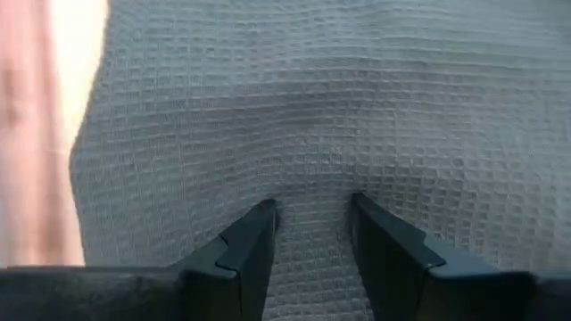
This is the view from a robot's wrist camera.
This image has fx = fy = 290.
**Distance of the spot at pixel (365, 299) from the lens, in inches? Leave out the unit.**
4.0

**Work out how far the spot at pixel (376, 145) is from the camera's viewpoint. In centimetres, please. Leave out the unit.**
10.4

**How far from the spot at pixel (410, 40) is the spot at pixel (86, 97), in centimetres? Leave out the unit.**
12.7

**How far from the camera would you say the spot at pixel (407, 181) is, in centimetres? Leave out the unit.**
10.3

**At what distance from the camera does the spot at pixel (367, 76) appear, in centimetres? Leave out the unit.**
10.5

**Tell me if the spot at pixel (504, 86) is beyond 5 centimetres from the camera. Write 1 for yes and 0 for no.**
1

